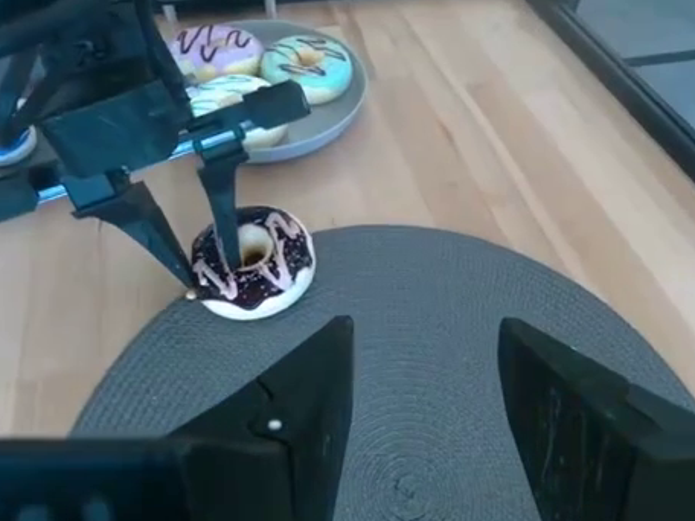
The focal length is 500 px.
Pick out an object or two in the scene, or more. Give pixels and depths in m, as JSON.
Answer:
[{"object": "plate", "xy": [333, 115], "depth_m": 0.429}]

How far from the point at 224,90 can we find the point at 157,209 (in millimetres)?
166

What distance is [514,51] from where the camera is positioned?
0.522 meters

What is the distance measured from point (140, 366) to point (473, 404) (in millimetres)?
191

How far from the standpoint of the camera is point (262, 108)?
0.261 meters

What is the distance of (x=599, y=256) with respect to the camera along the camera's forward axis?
1.155ft

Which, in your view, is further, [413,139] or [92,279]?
[413,139]

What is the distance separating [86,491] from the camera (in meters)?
0.037

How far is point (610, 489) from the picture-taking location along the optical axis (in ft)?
0.204

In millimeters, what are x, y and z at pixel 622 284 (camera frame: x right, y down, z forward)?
(195, 17, 336)

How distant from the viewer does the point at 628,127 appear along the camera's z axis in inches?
17.64

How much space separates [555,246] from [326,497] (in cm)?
32.6

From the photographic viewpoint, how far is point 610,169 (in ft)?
1.347

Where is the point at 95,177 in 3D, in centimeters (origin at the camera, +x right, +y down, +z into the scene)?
(-11.9, -3.9, 24.3)

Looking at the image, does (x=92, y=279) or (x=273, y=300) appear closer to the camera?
(x=273, y=300)

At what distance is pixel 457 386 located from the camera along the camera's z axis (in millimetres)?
286

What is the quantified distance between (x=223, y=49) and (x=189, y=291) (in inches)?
8.85

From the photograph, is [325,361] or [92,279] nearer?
[325,361]
